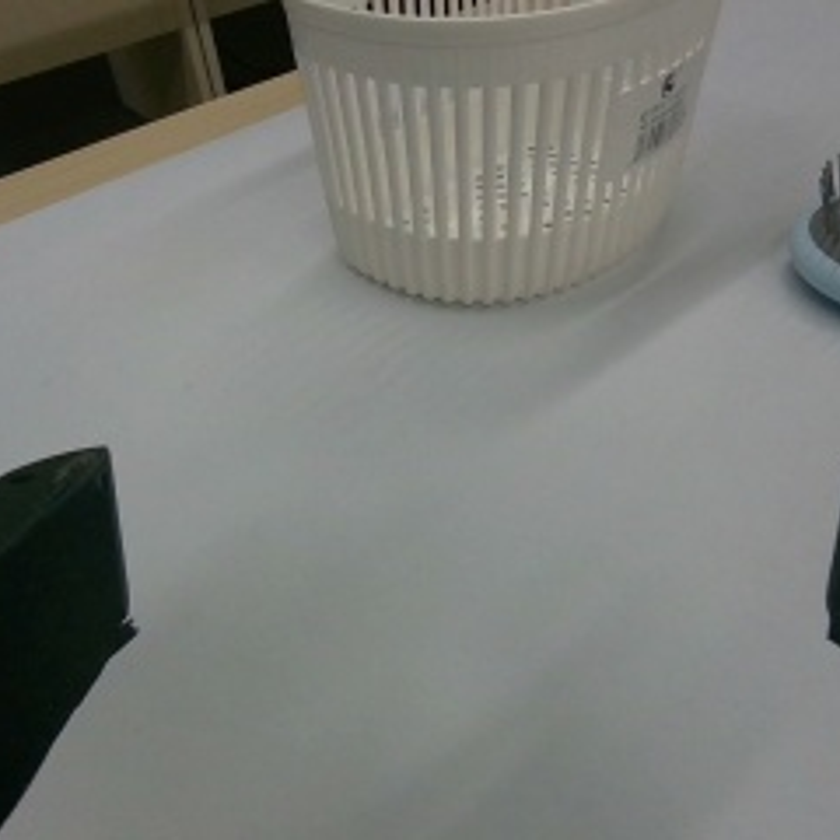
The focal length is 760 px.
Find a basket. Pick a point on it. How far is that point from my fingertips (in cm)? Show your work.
Where the fingertips would meet: at (485, 463), depth ≈ 11.2 cm
Basket: at (502, 110), depth ≈ 23.2 cm
Ahead = object depth − fingertip depth = 23.2 − 11.2 = 12.0 cm
Right of the fingertips ≈ 1.7 cm
Down from the fingertips ≈ -10.1 cm
Straight-line distance = √(ahead² + right² + down²) = √(12.0² + 1.7² + (-10.1)²) = 15.8 cm
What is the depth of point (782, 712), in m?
0.17
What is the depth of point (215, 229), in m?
0.34
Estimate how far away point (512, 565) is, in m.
0.20
